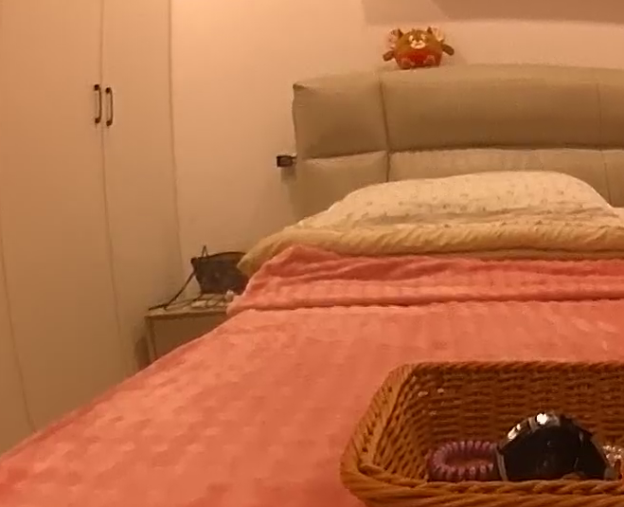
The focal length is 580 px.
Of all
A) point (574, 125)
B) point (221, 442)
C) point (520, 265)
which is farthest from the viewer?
point (574, 125)

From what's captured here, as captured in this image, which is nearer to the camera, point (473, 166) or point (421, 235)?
point (421, 235)

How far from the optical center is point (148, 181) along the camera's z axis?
6.405 feet

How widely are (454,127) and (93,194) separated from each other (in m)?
1.092

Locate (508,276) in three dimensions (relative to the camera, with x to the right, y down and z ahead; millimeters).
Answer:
(375, 37, 1081)

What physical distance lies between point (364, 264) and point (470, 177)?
0.395 m

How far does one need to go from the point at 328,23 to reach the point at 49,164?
1076mm

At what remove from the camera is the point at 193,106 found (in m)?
2.122

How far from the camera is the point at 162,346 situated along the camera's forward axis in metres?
1.793

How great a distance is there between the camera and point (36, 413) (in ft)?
4.267

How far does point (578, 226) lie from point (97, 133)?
1.347 metres

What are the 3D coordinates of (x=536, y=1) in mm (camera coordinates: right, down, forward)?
(737, -923, 1817)

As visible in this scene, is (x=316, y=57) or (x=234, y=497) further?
(x=316, y=57)

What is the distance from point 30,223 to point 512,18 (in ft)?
5.348

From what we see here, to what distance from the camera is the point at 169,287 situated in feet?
6.717

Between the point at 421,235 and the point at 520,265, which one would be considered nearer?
the point at 520,265

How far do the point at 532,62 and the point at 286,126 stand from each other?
0.879 metres

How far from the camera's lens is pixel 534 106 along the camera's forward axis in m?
1.674

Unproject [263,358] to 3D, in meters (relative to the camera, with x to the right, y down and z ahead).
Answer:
(-0.059, 0.124, 0.690)

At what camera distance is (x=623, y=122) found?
161.0cm

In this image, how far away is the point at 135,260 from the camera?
6.059ft

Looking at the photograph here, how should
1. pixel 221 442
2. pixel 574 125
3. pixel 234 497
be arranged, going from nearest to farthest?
pixel 234 497
pixel 221 442
pixel 574 125

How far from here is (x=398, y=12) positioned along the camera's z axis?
1930 millimetres
